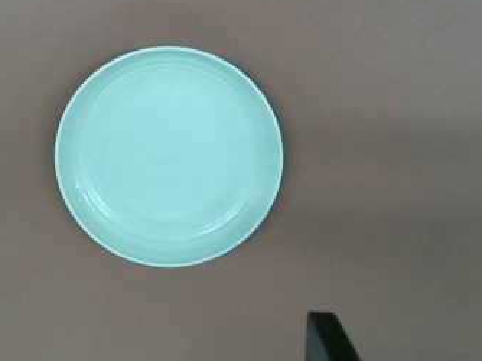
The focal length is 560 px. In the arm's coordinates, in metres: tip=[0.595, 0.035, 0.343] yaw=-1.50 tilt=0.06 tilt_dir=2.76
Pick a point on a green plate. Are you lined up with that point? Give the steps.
Green plate: pixel (169, 143)
Going straight down, the gripper lands at: (178, 122)
Error right in the image ≈ -0.007 m
Error up in the image ≈ -0.020 m
Image right, in the arm's axes = (cos(yaw), sin(yaw)) = (cos(-1.50), sin(-1.50)) = (0.071, -0.997)
Image up, in the arm's axes = (-sin(yaw), cos(yaw)) = (0.997, 0.071)
Move = error right × image right + error up × image up = -0.007 × (0.071, -0.997) + (-0.020) × (0.997, 0.071) = (-0.020, 0.006) m
Target = tip + move = (0.595, 0.035) + (-0.020, 0.006) = (0.575, 0.041) m
Length of the move = √((-0.020)² + 0.006²) = 0.021 m
Lined up (within 0.02 m)? 0.021 ≥ 0.02, so no
